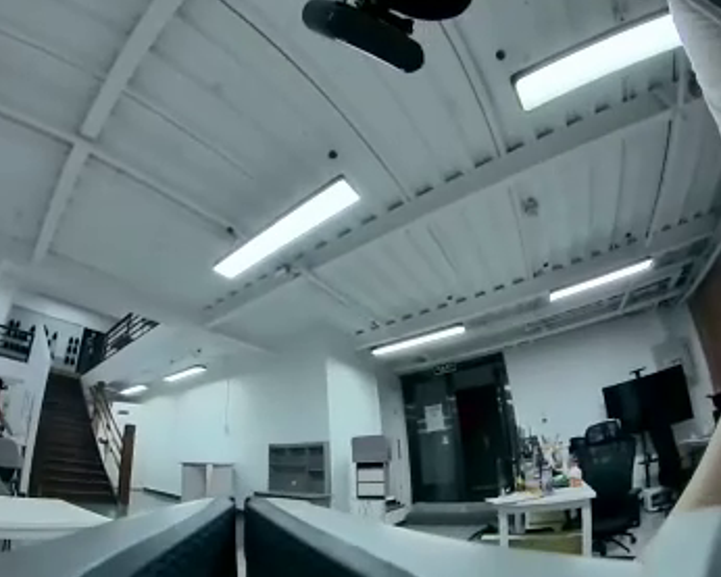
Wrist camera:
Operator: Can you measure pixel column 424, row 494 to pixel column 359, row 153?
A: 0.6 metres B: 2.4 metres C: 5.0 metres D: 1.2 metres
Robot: C
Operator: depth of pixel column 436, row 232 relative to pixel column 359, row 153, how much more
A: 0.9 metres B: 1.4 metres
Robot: A
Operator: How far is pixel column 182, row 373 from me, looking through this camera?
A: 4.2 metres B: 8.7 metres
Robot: A
